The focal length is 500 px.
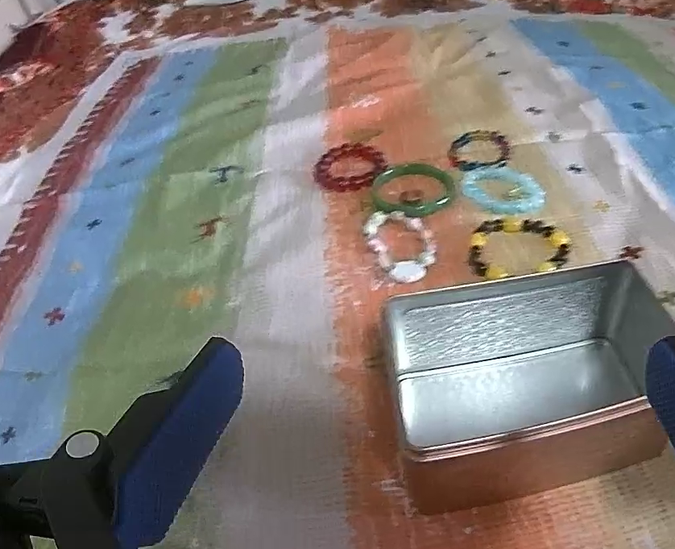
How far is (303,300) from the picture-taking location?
0.34 meters

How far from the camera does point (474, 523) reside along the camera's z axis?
0.714 feet

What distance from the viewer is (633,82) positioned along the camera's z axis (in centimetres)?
52.5

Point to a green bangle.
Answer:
[414, 194]

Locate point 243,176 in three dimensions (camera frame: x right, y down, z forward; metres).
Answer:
(-0.092, -0.091, 0.466)

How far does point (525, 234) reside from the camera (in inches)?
14.42

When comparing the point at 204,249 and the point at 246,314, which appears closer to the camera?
the point at 246,314

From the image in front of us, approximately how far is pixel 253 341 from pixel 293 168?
20.8 centimetres

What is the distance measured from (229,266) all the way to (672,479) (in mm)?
330

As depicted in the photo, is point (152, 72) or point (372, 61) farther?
point (152, 72)

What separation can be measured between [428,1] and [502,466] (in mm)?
857

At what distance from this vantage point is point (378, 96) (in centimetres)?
56.0

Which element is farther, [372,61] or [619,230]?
[372,61]

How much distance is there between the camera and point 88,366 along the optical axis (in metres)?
0.32

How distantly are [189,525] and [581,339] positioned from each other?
251 millimetres

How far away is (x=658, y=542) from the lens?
0.18m

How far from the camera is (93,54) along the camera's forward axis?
802 mm

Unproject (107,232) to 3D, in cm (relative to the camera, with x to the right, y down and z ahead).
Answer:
(-21.9, -3.2, 43.1)
